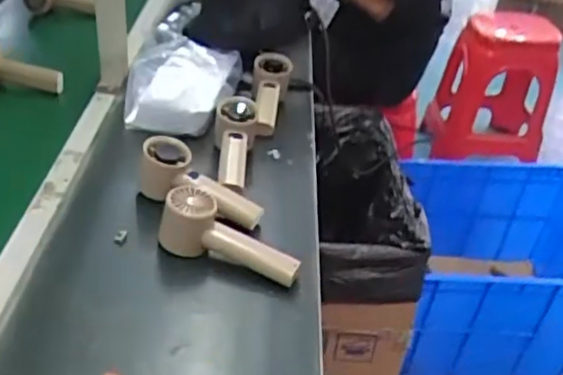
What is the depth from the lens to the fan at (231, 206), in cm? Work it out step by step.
Edges: (139, 171), (263, 211)
True size across the line of sight ≈ 15.3 cm
Size in pixels = sqrt((263 - 139)^2 + (211 - 171)^2) = 130 px
Focal length ≈ 630 px
Distance = focal length * true size / size in pixels = 630 * 15.3 / 130 = 74.1 cm
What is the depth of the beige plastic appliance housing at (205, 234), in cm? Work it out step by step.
Edges: (160, 221), (300, 262)
True size across the line of sight ≈ 15.8 cm
Size in pixels = sqrt((300 - 160)^2 + (262 - 221)^2) = 146 px
Distance = focal length * true size / size in pixels = 630 * 15.8 / 146 = 68.2 cm
